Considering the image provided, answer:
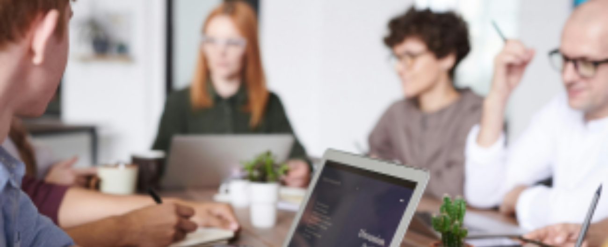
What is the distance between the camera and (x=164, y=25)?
4.77 meters

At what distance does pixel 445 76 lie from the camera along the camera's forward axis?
2289 millimetres

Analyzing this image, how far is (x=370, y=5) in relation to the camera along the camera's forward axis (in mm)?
5051

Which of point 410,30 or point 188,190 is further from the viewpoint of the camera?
point 410,30

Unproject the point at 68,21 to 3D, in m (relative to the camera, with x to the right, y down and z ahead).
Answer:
(-0.31, -0.14, 0.68)

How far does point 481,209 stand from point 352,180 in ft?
3.10

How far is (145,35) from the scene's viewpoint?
474cm

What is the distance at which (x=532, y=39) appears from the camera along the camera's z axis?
4.36 meters

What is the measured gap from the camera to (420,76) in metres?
2.23

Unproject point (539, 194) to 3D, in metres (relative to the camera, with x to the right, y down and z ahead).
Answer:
(0.63, 0.19, 1.37)

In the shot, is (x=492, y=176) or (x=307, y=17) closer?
(x=492, y=176)

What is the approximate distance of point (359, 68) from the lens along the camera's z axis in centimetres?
512

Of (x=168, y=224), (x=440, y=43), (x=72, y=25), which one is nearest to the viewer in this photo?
(x=168, y=224)

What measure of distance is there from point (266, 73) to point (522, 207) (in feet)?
13.1

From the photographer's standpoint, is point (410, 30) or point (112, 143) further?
point (112, 143)

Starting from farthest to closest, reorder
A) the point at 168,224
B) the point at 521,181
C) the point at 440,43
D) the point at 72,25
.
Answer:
1. the point at 72,25
2. the point at 440,43
3. the point at 521,181
4. the point at 168,224

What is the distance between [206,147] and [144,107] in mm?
3367

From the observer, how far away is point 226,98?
2.51m

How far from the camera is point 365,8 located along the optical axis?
16.6 ft

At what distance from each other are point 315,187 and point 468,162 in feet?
3.33

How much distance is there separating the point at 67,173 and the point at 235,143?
1.77ft

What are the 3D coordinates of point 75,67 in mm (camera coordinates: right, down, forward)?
(-2065, -509, 4613)

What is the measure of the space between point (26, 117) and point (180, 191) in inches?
41.7
